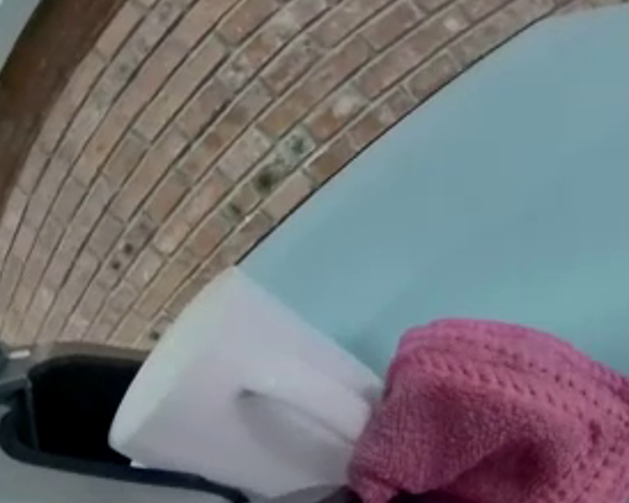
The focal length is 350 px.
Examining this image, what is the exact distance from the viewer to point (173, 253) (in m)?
0.763

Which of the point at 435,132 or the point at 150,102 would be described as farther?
the point at 150,102

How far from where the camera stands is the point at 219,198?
710mm

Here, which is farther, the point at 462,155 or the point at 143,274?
the point at 143,274

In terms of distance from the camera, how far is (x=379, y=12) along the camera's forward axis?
55.8 centimetres

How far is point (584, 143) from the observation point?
0.177 meters

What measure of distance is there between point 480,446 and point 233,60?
68.8cm

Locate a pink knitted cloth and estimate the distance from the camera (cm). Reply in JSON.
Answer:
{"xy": [522, 419], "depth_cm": 7.7}

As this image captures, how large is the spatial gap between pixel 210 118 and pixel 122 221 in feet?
0.964

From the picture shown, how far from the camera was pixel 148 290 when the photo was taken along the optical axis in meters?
0.802

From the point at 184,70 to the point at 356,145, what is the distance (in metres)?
0.344

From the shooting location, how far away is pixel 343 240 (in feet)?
1.210

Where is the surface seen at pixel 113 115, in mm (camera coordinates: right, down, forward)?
(-393, -271, 653)

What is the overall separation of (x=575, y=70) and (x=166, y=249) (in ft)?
2.514

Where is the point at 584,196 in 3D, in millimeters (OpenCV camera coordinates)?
(135, -34, 147)

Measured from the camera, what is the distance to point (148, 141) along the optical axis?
0.671 metres

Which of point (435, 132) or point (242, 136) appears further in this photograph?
point (242, 136)

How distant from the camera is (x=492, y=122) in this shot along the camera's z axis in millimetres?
308
